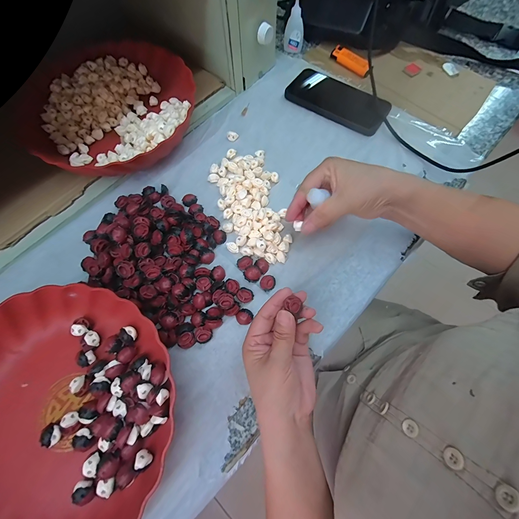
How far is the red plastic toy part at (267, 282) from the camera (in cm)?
30.8
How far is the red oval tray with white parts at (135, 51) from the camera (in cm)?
37.7
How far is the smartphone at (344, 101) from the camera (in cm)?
41.2
